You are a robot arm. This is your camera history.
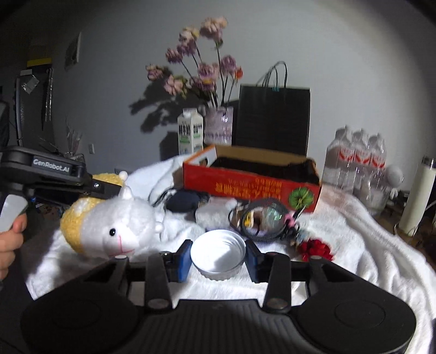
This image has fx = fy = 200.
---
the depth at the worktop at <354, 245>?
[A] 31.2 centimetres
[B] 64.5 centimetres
[A] 31.2 centimetres
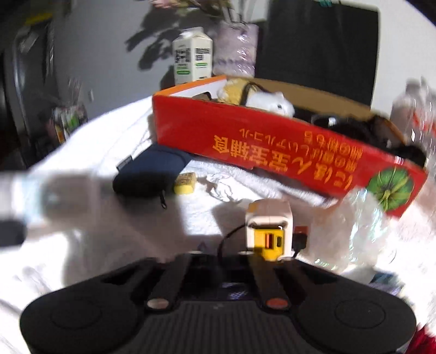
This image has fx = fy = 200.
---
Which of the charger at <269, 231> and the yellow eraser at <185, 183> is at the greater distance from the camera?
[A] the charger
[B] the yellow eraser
[B] the yellow eraser
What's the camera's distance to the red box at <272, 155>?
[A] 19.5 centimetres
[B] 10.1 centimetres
[A] 19.5 centimetres
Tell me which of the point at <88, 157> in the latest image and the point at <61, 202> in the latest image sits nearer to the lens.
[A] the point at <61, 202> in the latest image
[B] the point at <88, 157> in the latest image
[A] the point at <61, 202> in the latest image
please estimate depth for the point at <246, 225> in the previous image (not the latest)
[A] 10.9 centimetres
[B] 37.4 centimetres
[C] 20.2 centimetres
[B] 37.4 centimetres
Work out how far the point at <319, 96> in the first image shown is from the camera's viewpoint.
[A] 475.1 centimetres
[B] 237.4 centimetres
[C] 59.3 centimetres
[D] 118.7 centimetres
[C] 59.3 centimetres
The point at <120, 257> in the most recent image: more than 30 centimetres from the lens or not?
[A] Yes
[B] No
[B] No
